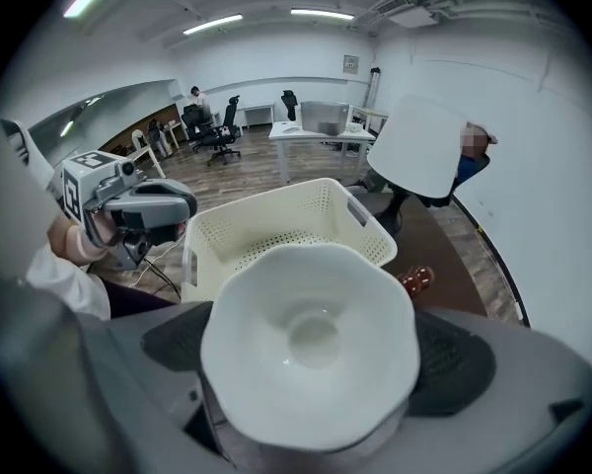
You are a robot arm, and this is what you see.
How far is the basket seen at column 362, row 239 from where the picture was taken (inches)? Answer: Its depth is about 11.9 inches.
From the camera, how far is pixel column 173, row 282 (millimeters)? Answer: The camera is 1104 millimeters from pixel column 173, row 282.
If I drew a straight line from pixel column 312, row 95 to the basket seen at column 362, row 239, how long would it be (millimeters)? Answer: Looks like 5094 millimeters.
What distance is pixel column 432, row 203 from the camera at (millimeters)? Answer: 996 millimeters, roughly.
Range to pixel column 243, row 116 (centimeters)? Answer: Roughly 363.1 centimeters.
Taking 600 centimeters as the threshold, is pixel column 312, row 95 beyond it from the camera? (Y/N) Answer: N
